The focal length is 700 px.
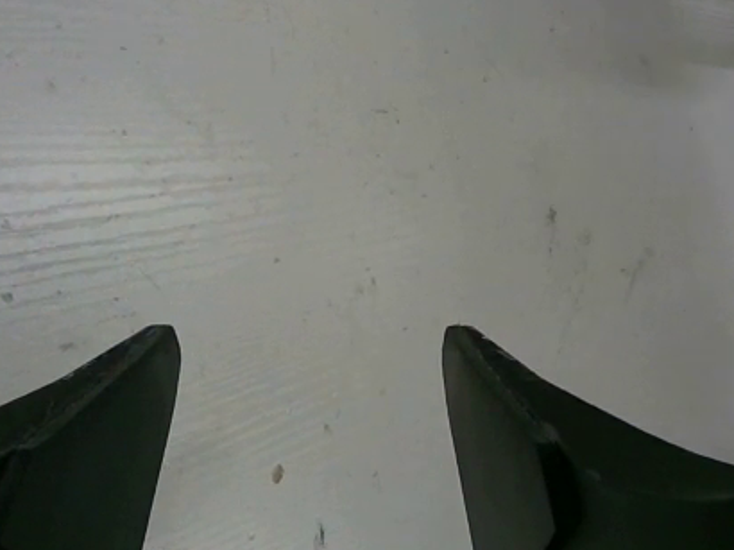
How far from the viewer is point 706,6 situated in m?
0.549

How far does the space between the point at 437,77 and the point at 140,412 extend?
0.230m

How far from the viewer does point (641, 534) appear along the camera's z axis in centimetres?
5.7

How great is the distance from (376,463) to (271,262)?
8.2 cm

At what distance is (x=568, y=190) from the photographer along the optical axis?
36.8 cm

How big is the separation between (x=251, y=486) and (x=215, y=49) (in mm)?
144

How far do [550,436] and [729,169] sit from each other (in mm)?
513

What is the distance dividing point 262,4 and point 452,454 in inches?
7.30

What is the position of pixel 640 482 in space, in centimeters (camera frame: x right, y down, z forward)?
(2.6, 2.0, 6.8)

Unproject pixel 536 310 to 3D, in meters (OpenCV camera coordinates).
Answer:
(0.079, 0.017, 0.333)

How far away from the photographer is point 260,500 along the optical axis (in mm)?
218

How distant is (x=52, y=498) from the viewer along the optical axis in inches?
3.28

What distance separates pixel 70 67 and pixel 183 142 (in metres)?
0.040

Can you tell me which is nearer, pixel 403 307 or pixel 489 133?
pixel 403 307

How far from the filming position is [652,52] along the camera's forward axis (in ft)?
1.535

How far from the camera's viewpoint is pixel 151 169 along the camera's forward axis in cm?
20.9

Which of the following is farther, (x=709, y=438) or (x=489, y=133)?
(x=709, y=438)

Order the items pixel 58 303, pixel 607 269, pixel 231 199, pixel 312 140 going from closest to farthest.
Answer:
pixel 58 303 < pixel 231 199 < pixel 312 140 < pixel 607 269

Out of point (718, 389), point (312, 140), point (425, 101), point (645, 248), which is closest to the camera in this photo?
point (312, 140)

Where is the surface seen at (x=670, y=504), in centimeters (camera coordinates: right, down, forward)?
(2.2, 1.7, 5.2)

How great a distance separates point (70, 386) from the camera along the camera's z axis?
10.5cm

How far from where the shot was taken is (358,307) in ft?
0.846

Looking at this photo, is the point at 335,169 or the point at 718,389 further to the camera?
the point at 718,389
